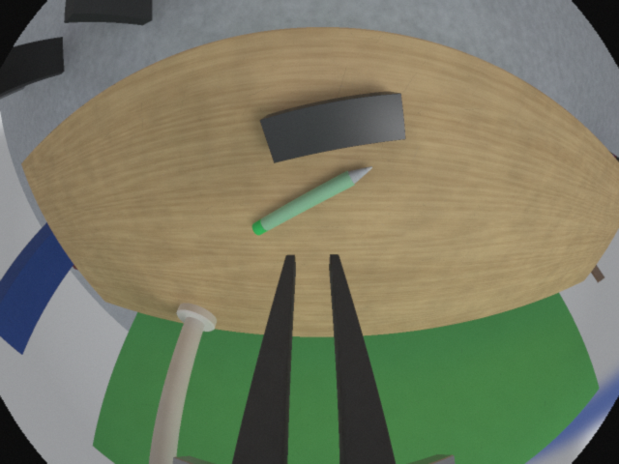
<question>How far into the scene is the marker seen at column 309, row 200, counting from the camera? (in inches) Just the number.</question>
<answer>8.2</answer>
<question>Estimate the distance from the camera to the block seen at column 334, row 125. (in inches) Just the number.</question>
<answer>5.8</answer>
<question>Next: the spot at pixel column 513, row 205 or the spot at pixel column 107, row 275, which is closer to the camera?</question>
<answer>spot at pixel column 513, row 205</answer>
